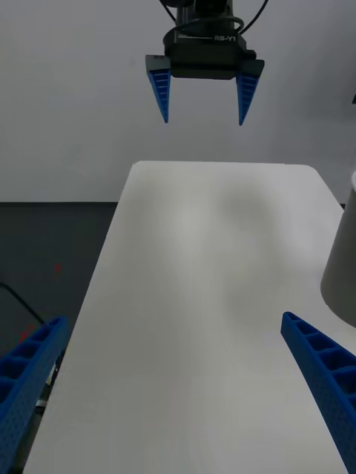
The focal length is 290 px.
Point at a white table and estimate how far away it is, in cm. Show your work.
Position in the image: (208, 297)
Opposite edges: (78, 317), (343, 317)
Span in the image = 343 − 78 = 265 px
Physical span ≈ 46.1 cm
Depth = focal length × physical span / span in the image = 290 × 46.1 / 265 = 50.4 cm
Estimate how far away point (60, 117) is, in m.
1.707
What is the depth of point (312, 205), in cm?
78.6
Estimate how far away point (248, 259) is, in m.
0.625
